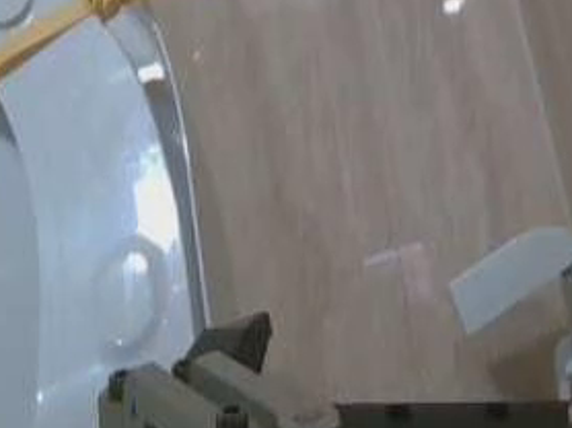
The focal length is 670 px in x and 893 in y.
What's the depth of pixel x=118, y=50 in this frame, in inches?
The camera is 16.7 inches from pixel x=118, y=50.
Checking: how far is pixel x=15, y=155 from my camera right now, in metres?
Somewhere near 0.479 metres.
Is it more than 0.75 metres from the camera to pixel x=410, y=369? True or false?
false
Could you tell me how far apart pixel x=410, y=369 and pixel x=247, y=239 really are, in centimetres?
Best guess: 17.6 centimetres.
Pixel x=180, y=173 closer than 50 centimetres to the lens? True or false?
true
